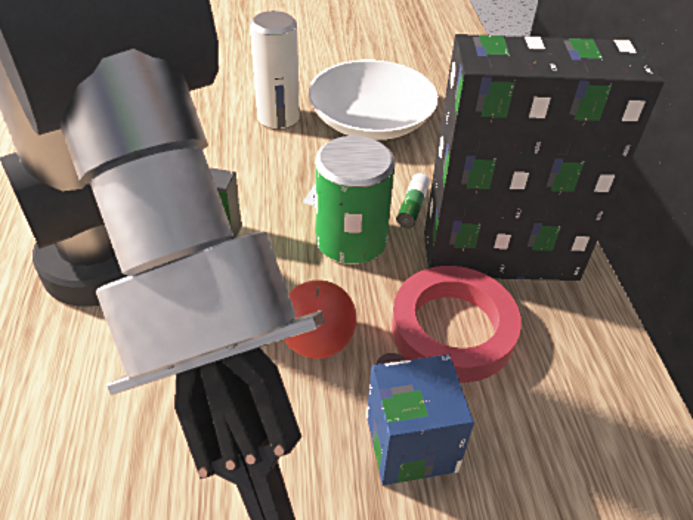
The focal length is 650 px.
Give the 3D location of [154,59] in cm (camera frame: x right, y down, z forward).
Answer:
(-8.8, -9.2, 29.8)

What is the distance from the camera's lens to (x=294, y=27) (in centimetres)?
72.1

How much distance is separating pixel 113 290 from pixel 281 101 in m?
0.507

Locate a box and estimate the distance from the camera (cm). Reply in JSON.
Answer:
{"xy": [417, 418], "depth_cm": 45.3}

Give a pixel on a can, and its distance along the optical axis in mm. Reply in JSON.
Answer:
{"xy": [353, 198], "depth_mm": 585}

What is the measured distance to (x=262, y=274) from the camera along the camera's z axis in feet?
0.986

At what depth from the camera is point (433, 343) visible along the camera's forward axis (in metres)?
0.561

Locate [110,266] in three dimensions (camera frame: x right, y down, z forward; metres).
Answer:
(-0.214, 0.006, 0.597)

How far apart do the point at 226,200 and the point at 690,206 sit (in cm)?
72.1

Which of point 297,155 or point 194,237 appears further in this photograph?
point 297,155

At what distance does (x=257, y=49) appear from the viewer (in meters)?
0.729

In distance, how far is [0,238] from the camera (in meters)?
0.666

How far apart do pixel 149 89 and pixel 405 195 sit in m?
0.440

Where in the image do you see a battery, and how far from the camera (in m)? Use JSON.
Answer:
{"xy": [412, 201], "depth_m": 0.690}

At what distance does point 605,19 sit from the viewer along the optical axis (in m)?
1.177

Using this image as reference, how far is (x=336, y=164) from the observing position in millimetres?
588

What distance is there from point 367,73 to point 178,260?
24.32 inches

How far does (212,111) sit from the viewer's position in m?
0.829

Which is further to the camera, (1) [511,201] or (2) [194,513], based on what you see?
(1) [511,201]
